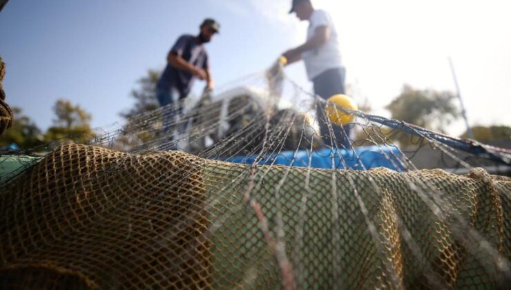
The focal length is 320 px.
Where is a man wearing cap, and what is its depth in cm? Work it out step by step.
Location: (186, 66)
Edge pixels: (164, 131), (211, 19)
Size in the image = √((211 − 164)² + (131 − 19)²) = 121 px
Real size ≈ 136.7 cm
Depth = focal length × real size ÷ size in the image = 320 × 136.7 ÷ 121 = 361.5 cm
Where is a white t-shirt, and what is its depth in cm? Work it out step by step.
Location: (324, 51)
Edge pixels: (319, 74), (323, 10)
Size in the image = √((323 − 319)² + (74 − 10)²) = 64 px
Real size ≈ 60.5 cm
Depth = focal length × real size ÷ size in the image = 320 × 60.5 ÷ 64 = 302.5 cm
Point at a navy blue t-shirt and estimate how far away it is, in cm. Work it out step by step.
Location: (190, 56)
Edge pixels: (169, 89), (196, 37)
Size in the image = √((196 − 169)² + (89 − 37)²) = 59 px
Real size ≈ 66.3 cm
Depth = focal length × real size ÷ size in the image = 320 × 66.3 ÷ 59 = 359.6 cm
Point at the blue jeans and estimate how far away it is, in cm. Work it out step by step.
Location: (325, 92)
Edge pixels: (327, 70), (335, 146)
Size in the image = √((335 − 327)² + (146 − 70)²) = 76 px
Real size ≈ 70.2 cm
Depth = focal length × real size ÷ size in the image = 320 × 70.2 ÷ 76 = 295.6 cm
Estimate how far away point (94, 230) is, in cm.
128.5
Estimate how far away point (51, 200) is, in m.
1.329
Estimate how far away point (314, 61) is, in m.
3.036
